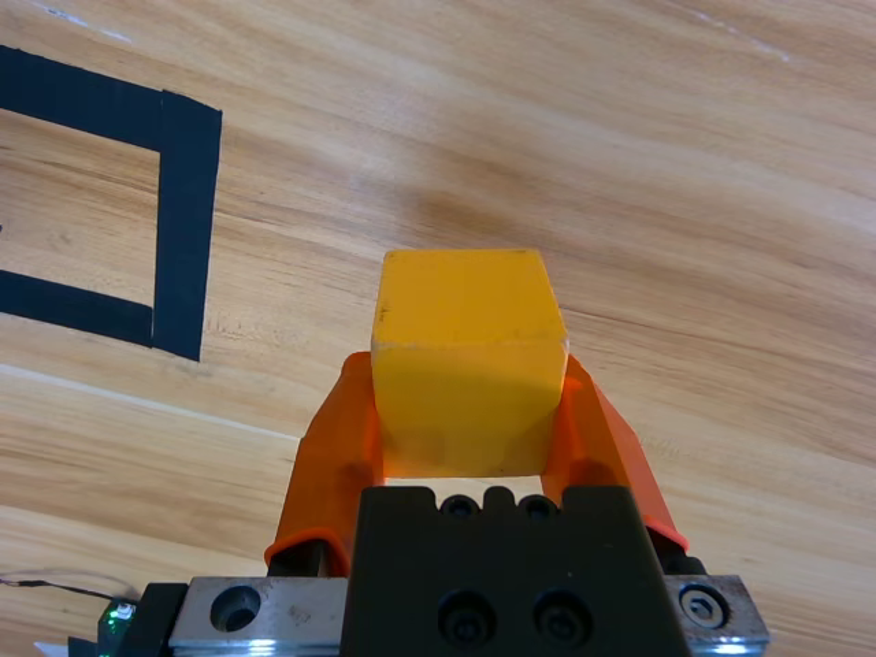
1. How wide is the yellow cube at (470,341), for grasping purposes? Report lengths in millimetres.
40
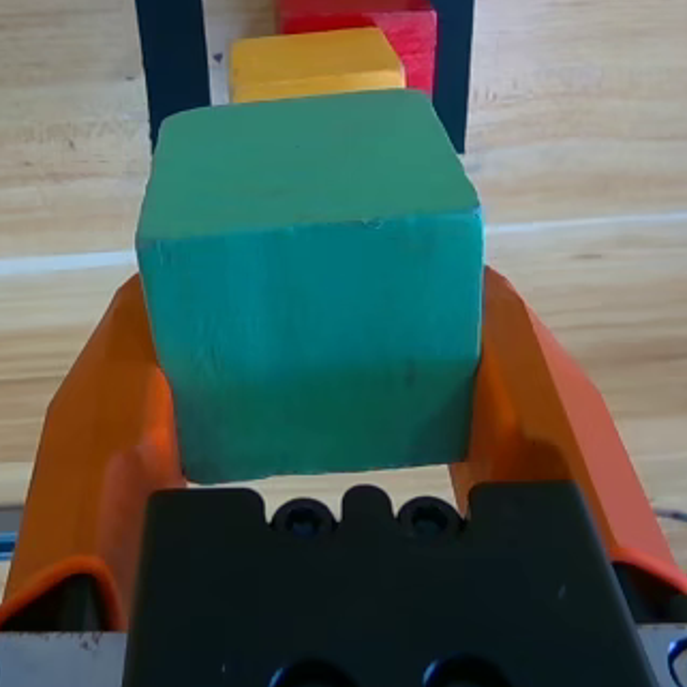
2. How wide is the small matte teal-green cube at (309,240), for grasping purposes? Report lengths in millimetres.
43
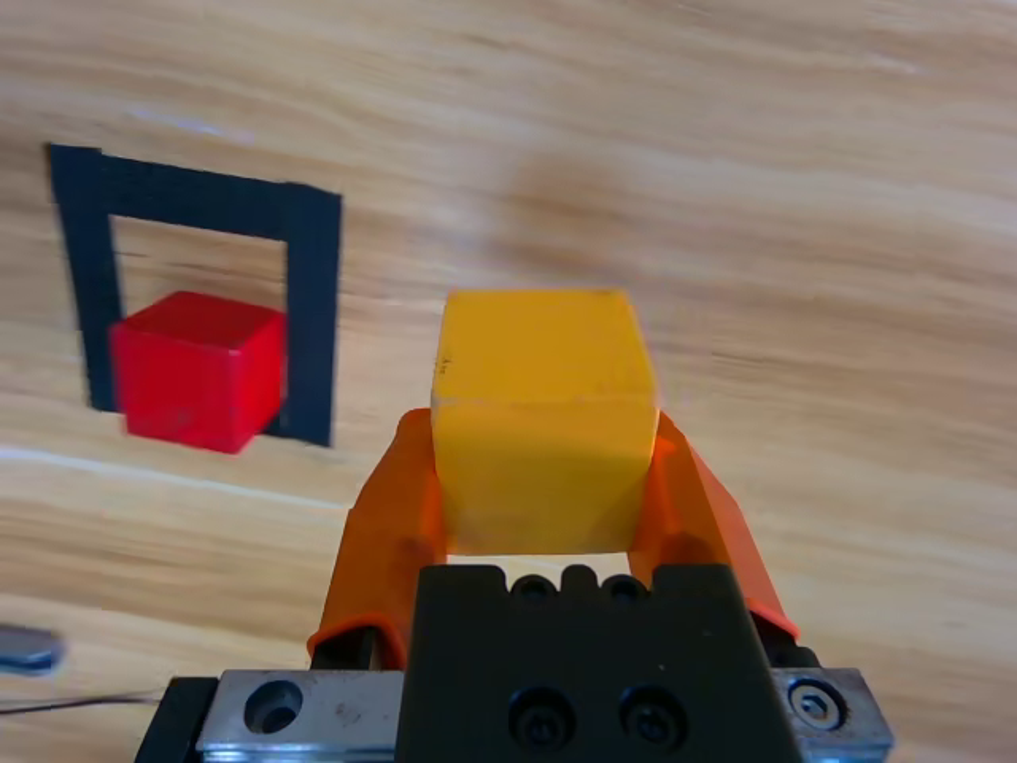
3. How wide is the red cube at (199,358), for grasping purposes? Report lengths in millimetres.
57
